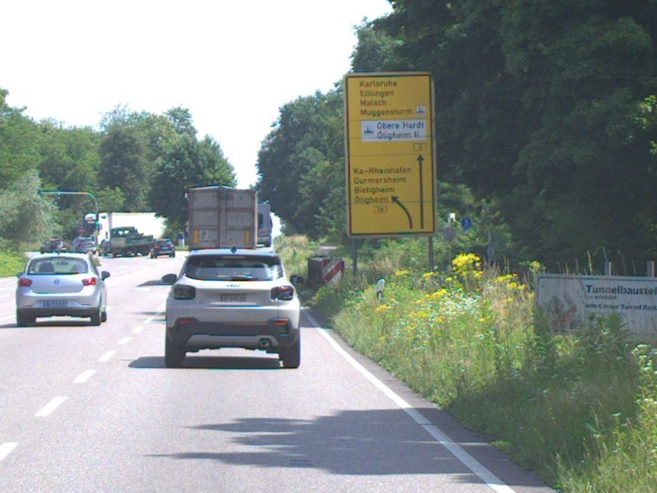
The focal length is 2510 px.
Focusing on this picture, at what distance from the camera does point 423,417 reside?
73.7 feet

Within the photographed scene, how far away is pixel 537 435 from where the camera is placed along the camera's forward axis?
19.2 meters

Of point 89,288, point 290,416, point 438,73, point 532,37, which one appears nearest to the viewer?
point 290,416

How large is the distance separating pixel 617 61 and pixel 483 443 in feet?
103

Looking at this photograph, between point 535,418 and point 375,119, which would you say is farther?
point 375,119

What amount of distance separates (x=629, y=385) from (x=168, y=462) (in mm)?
3230

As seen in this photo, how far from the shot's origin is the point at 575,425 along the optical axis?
1760cm

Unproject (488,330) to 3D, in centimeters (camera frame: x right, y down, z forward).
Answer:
(171, 89, 2684)

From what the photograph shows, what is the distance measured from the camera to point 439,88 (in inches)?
2312

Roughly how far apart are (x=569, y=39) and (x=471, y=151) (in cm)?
819

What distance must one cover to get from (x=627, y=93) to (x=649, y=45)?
3.75 feet

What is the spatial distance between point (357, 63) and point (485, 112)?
12.1ft

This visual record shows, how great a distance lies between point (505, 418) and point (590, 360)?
3.29 ft

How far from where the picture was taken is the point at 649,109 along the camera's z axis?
50.1 meters

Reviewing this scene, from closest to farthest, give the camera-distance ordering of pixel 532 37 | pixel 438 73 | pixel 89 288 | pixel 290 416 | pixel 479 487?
pixel 479 487
pixel 290 416
pixel 89 288
pixel 532 37
pixel 438 73

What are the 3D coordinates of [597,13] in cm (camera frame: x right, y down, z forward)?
(548, -473, 5146)

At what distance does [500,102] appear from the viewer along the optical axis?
56.3 metres

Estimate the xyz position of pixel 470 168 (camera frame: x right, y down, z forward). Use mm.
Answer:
(3319, -1811, 58762)

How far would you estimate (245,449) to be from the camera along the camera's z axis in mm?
18762

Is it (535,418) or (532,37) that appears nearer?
(535,418)

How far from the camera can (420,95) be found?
193ft

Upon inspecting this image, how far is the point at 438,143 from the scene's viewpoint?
193ft

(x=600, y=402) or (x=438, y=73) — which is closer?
(x=600, y=402)
